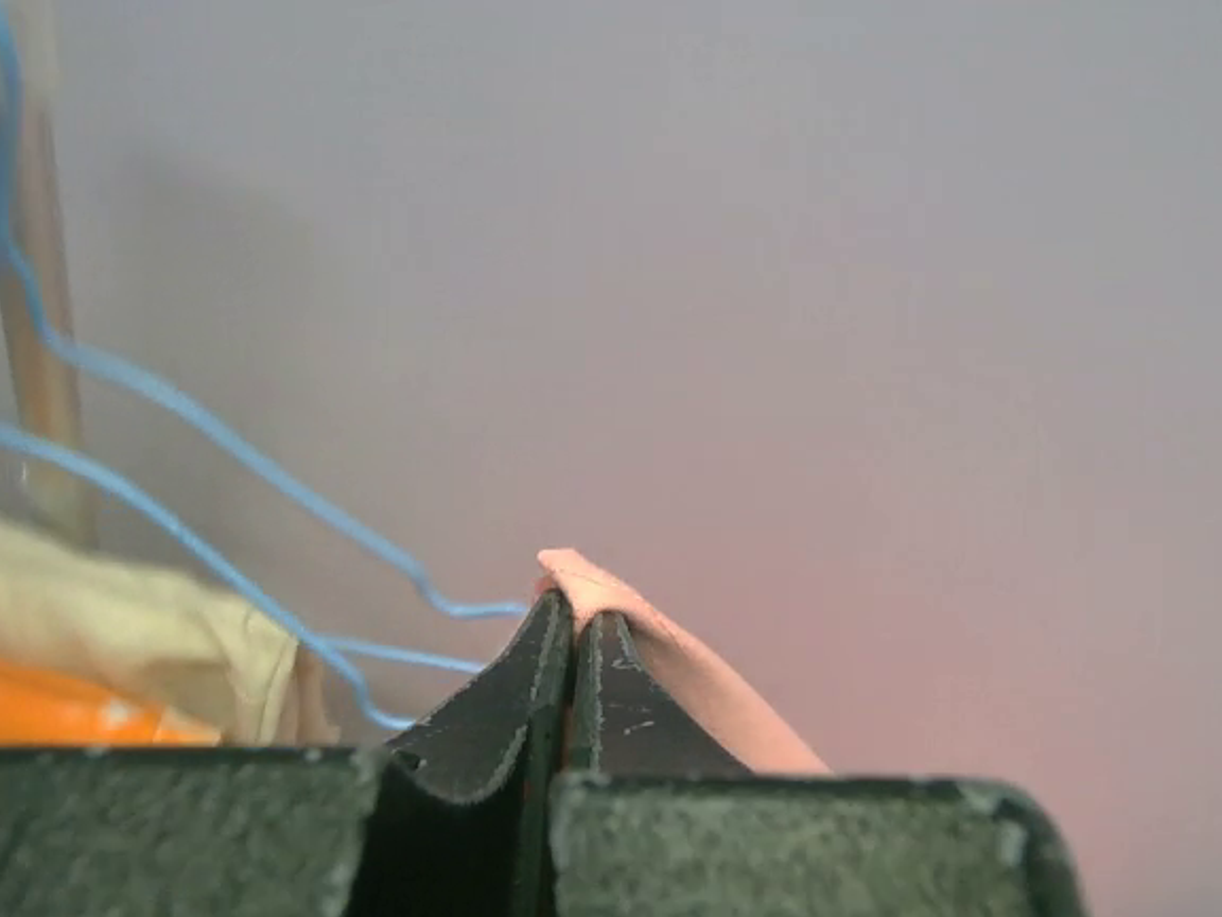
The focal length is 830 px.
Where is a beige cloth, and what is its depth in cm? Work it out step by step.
Position in the image: (145, 631)
Edge pixels: (115, 686), (156, 567)
Apparent size = sqrt((156 - 115)^2 + (686 - 567)^2) = 126 px
Physical size ≈ 5.2 cm
Distance from the camera = focal length * physical size / apparent size = 830 * 5.2 / 126 = 34.3 cm
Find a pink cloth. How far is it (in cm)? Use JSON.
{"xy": [692, 673], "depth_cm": 13.4}
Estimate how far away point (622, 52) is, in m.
0.295
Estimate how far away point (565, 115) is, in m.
0.309
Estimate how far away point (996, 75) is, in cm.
29.2
